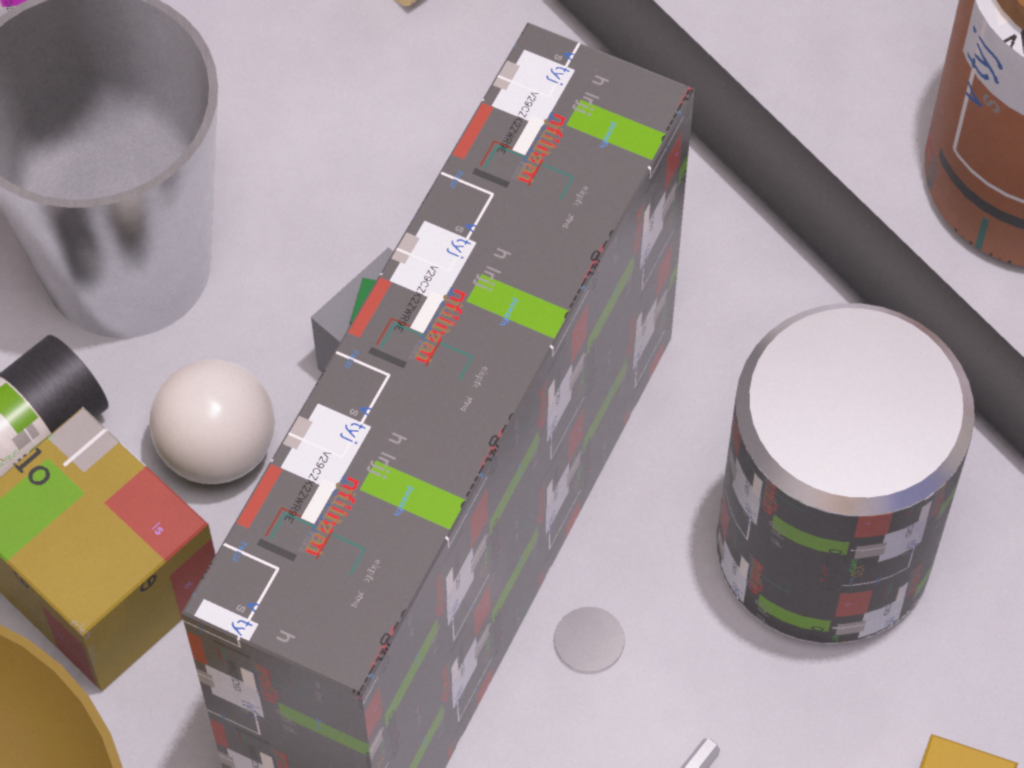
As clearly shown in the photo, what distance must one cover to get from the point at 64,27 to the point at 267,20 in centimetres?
13.2

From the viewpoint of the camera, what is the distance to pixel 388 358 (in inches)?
33.17

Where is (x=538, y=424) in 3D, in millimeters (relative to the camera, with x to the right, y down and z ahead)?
(8, 12, 870)

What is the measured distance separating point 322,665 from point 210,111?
22.5cm

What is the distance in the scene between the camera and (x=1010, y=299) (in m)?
1.036

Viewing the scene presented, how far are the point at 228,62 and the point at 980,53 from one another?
0.292 metres

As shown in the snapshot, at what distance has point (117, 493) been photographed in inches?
37.26

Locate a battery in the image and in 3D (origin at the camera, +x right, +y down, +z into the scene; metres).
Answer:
(43,397), at (-0.159, 0.005, 0.984)

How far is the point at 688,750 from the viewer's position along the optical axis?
3.139 ft

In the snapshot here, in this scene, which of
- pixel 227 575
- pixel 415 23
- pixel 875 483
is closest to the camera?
pixel 227 575

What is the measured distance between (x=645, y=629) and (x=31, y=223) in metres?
0.246

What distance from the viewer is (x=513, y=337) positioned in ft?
2.774

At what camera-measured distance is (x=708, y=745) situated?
951 mm

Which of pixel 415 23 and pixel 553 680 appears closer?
pixel 553 680

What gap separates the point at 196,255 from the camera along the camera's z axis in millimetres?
1003

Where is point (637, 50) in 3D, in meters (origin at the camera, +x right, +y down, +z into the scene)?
(0.046, -0.122, 1.061)

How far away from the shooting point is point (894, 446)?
886mm

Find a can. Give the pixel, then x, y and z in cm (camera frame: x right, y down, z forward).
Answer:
(841, 471), at (10.1, 2.7, 88.2)
